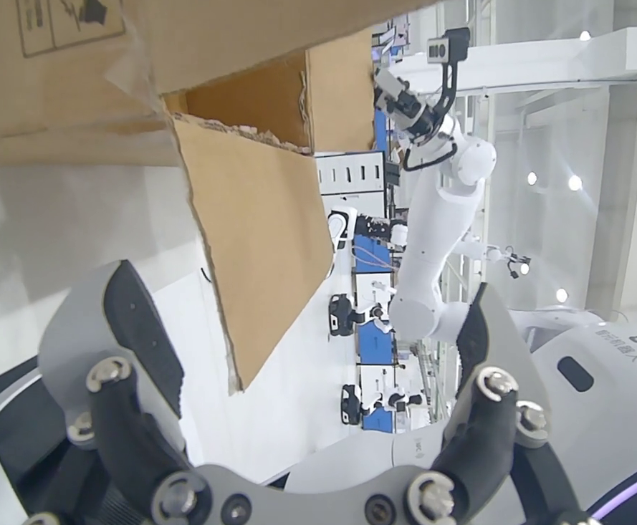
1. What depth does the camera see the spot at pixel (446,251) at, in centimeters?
63.4 cm
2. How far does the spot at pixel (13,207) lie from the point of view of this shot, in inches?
8.5 in
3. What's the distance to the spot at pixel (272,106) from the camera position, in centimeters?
40.8 cm
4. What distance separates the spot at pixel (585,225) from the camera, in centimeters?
504.4 cm
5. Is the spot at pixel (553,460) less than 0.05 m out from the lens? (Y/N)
N
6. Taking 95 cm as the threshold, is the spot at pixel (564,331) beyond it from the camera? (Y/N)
N
